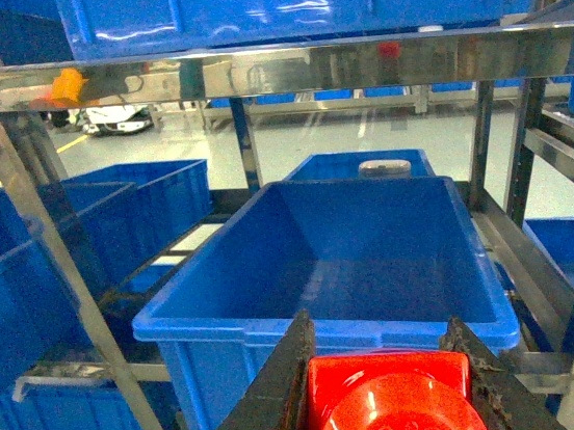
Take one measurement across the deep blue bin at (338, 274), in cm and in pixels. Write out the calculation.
True size ~ 40.5 cm
Edge pixels: (135, 336), (477, 232)
Size in the image = sqrt((477 - 135)**2 + (336 - 232)**2) = 357 px
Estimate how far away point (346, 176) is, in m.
1.179
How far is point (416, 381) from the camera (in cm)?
7.1
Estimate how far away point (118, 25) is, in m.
0.404
